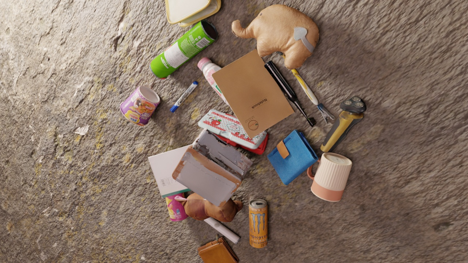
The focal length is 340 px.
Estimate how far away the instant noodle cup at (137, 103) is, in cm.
112.2
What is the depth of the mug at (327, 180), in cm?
89.7
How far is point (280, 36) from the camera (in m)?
0.812
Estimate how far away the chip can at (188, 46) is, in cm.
100.4
